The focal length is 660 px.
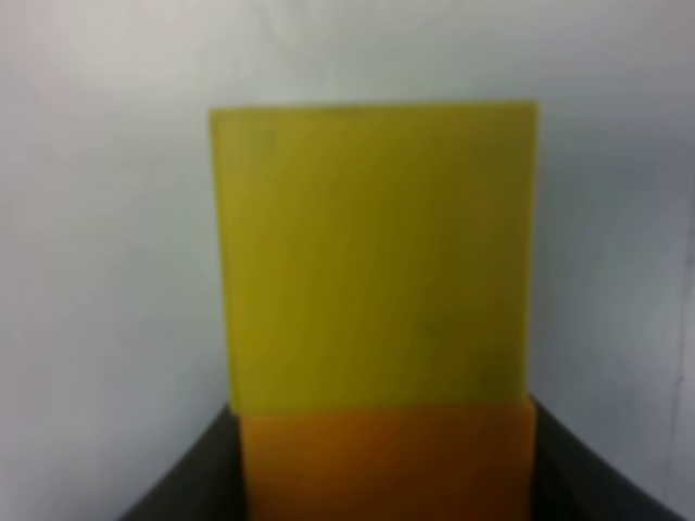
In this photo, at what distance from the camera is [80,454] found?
0.128 meters

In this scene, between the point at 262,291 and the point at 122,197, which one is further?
the point at 122,197

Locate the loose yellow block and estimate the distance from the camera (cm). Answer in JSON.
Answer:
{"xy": [375, 255], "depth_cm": 9.0}

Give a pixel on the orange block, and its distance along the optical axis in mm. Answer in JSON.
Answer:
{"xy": [386, 461], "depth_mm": 96}

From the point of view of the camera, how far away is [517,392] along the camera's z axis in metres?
0.095

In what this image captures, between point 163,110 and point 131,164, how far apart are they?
0.43 inches

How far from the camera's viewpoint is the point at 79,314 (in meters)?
0.121

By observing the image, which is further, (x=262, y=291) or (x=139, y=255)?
(x=139, y=255)

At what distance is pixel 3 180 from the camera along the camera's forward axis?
0.372 feet

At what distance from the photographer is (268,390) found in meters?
0.094

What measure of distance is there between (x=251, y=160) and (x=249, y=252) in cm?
1.2

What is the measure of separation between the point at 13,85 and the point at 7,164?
0.013 meters

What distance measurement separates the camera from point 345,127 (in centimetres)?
8.4

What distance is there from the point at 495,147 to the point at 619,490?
5.2cm

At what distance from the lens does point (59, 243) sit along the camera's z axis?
0.117m

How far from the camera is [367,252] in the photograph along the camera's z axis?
0.089 meters

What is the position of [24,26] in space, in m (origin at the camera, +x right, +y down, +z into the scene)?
(-0.053, -0.038, 0.108)

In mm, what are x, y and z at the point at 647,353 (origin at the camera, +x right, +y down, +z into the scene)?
(59, 18, 132)
